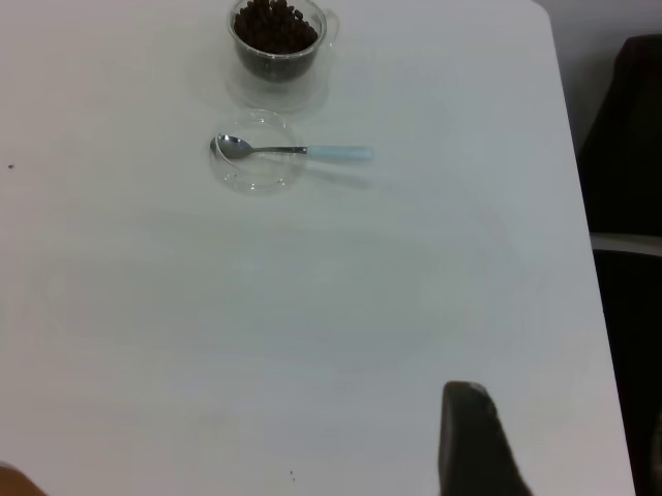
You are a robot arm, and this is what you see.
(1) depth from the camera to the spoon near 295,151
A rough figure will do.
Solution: 0.58 metres
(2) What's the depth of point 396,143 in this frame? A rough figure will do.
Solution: 0.60 metres
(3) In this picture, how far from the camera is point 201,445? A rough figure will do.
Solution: 0.44 metres
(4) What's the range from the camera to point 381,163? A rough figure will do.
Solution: 0.58 metres
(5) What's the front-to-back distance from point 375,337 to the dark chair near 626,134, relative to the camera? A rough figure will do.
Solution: 0.40 metres
